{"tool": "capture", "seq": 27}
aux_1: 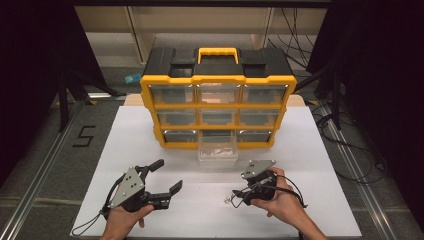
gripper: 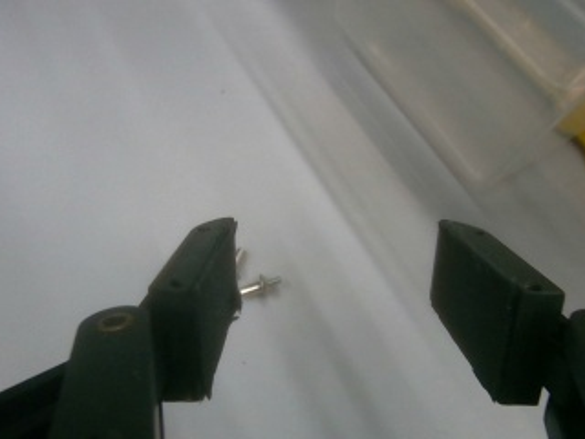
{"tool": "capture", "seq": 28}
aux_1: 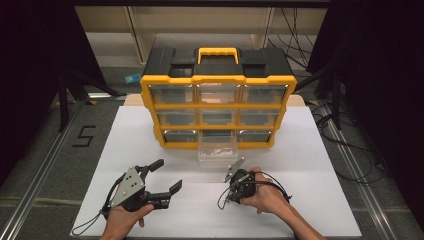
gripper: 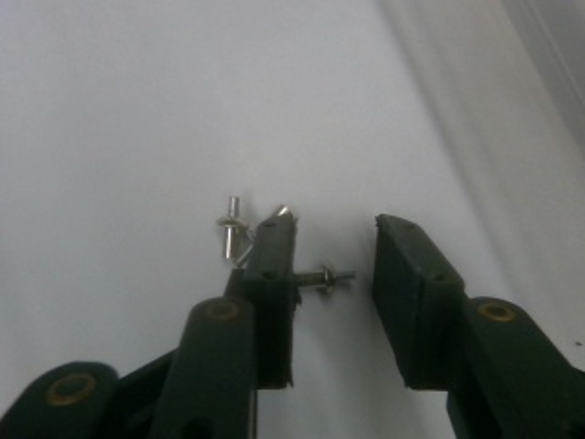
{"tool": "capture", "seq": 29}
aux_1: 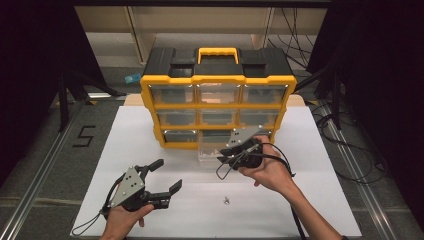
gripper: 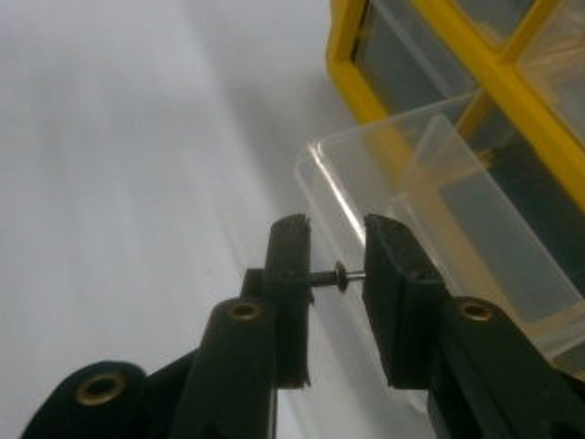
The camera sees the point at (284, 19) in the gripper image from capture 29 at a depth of 376 millimetres.
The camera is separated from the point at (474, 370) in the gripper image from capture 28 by 60 millimetres.
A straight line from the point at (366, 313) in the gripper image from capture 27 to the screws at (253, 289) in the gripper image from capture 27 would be 48 millimetres long.
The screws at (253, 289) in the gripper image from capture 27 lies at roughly 165 millimetres from the camera.
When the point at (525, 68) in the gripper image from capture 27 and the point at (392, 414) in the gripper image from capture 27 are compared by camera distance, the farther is the point at (525, 68) in the gripper image from capture 27.
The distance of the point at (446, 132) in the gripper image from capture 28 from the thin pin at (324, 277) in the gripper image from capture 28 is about 55 millimetres.
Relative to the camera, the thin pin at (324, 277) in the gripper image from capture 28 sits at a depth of 111 millimetres.
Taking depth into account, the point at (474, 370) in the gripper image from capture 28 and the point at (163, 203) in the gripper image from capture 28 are 90 millimetres apart.
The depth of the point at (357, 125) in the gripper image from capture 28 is 116 millimetres.
